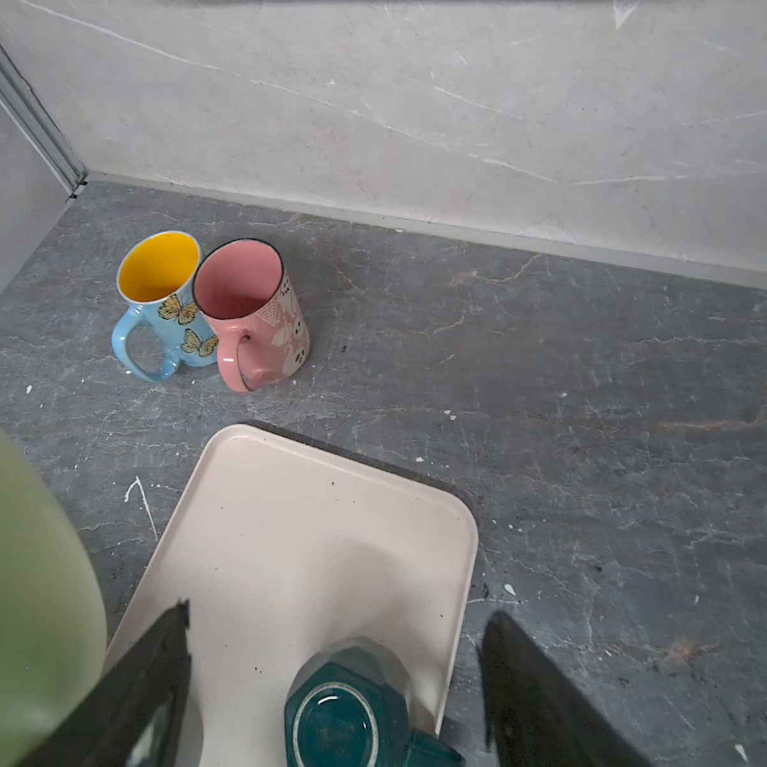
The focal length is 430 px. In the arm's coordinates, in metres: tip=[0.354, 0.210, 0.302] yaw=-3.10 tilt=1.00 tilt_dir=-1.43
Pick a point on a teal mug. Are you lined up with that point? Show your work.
Teal mug: at (340, 718)
Spot straight below the gripper: (392, 646)
Error right in the picture ≈ -0.025 m
Error up in the picture ≈ -0.034 m
Picture right, in the arm's axes = (cos(yaw), sin(yaw)) = (cos(-3.10), sin(-3.10)) = (-0.999, -0.042)
Picture up, in the arm's axes = (-sin(yaw), cos(yaw)) = (0.042, -0.999)
Move = error right · picture right + error up · picture up = -0.025 · (-0.999, -0.042) + (-0.034) · (0.042, -0.999) = (0.024, 0.035) m
Target = tip + move = (0.354, 0.210) + (0.024, 0.035) = (0.378, 0.245) m
Length of the move = √(0.024² + 0.035²) = 0.042 m
Lined up (within 0.02 m)? 0.042 ≥ 0.02, so no
